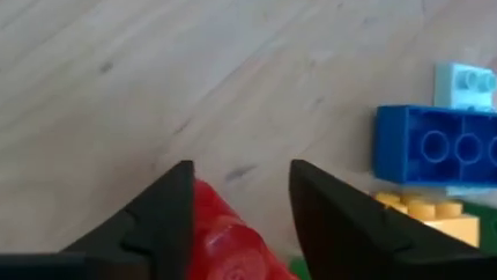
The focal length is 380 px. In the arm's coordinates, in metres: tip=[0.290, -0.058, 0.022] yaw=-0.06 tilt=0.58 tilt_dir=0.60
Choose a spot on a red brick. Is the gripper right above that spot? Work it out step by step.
Red brick: at (230, 256)
Spot straight below the gripper: (195, 159)
Error right in the picture ≈ -0.013 m (measured in the arm's xy plane; from this camera angle, the point appears right of the landing spot)
Error up in the picture ≈ -0.017 m
Picture right, in the arm's axes = (cos(yaw), sin(yaw)) = (cos(-0.06), sin(-0.06)) = (0.998, -0.060)
Picture up, in the arm's axes = (-sin(yaw), cos(yaw)) = (0.060, 0.998)
Move = error right × picture right + error up × picture up = -0.013 × (0.998, -0.060) + (-0.017) × (0.060, 0.998) = (-0.014, -0.016) m
New position = tip + move = (0.290, -0.058) + (-0.014, -0.016) = (0.276, -0.074) m
Length of the move = √((-0.014)² + (-0.016)²) = 0.021 m
Lined up (within 0.02 m)? 0.021 ≥ 0.02, so no
